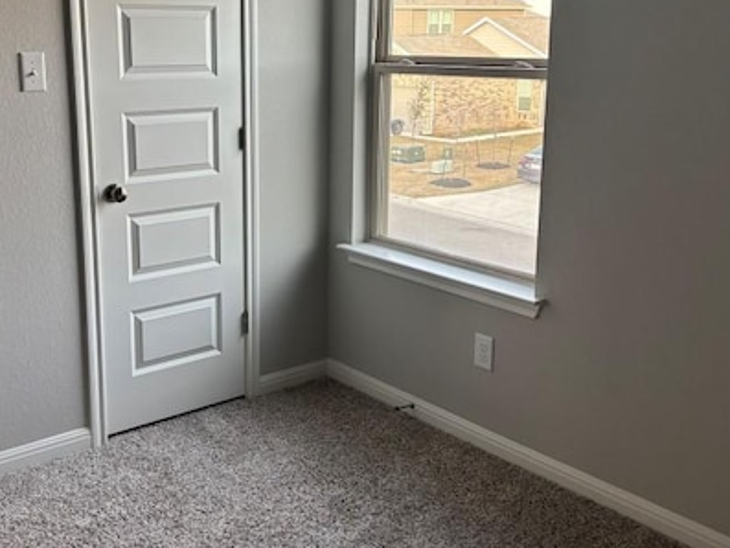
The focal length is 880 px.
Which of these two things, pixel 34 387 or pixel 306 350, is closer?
pixel 34 387

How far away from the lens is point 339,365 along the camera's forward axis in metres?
3.62

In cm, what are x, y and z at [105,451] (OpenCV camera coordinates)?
(-89, 61, 298)

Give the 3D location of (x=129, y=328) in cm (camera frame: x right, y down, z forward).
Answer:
(-83, 19, 304)

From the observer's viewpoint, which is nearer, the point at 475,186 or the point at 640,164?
the point at 640,164

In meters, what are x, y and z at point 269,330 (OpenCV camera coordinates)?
(-0.38, 0.22, 3.46)

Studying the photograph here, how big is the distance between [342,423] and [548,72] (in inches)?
56.3

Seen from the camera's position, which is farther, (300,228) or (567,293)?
(300,228)

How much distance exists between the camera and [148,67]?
2.85 metres

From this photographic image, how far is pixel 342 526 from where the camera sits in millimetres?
2592

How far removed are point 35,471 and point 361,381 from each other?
1.29m

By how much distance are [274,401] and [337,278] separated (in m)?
0.55

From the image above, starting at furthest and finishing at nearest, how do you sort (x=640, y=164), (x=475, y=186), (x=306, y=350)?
1. (x=306, y=350)
2. (x=475, y=186)
3. (x=640, y=164)

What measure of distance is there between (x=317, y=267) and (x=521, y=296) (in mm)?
994

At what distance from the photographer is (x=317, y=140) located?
341cm

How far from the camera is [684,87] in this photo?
236 centimetres

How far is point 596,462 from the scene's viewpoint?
109 inches

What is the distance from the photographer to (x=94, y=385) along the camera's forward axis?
2.95 m

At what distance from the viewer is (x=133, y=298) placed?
3019 mm

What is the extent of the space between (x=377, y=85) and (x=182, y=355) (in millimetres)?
1243

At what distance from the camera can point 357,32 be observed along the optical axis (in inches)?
127

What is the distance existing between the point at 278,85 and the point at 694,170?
1.52 metres

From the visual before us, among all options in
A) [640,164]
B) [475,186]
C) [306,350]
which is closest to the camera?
[640,164]
